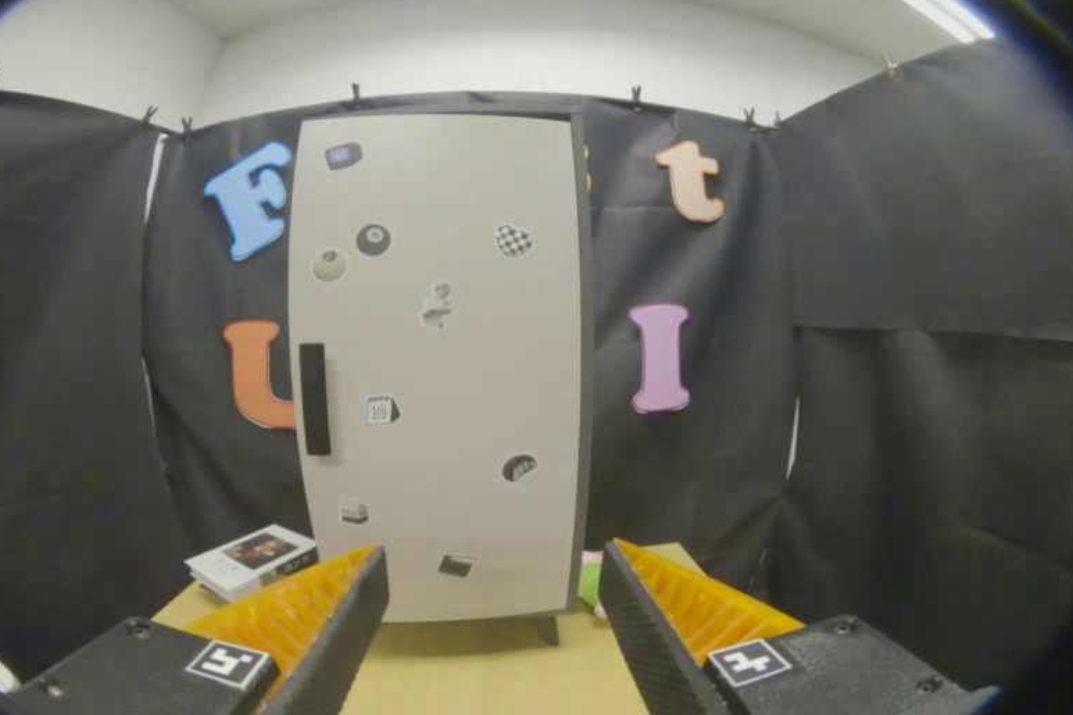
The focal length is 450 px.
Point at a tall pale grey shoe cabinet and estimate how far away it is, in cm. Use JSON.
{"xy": [443, 357], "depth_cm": 50.5}
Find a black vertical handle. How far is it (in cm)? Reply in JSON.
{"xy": [315, 397], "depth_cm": 49.0}
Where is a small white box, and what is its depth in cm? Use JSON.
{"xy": [253, 557], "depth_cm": 73.9}
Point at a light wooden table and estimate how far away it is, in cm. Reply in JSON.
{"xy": [485, 705], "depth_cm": 49.3}
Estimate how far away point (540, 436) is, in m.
0.53
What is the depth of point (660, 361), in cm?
110.1
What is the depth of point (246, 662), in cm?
6.9
